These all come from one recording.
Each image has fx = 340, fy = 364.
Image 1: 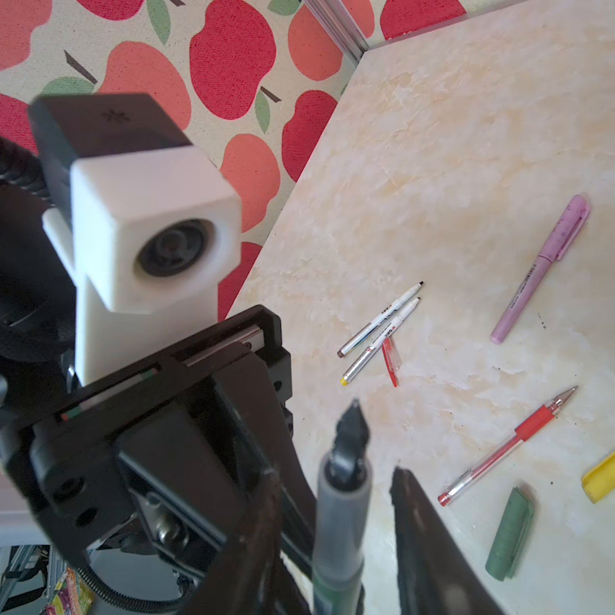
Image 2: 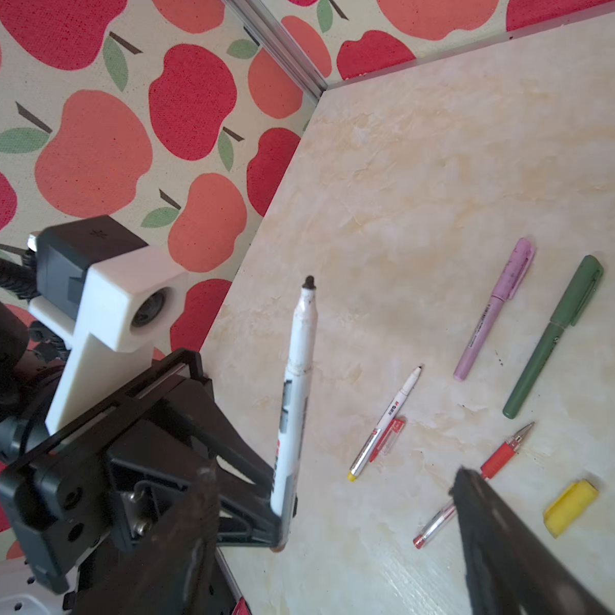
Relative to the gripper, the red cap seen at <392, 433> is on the right.
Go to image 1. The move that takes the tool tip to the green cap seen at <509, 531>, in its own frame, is 12.5 centimetres right, 16.4 centimetres down and 8.3 centimetres forward.
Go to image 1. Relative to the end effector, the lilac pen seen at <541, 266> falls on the right.
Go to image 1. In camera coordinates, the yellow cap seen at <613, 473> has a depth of 22.0 centimetres.
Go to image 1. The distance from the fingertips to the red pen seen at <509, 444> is 22.8 centimetres.
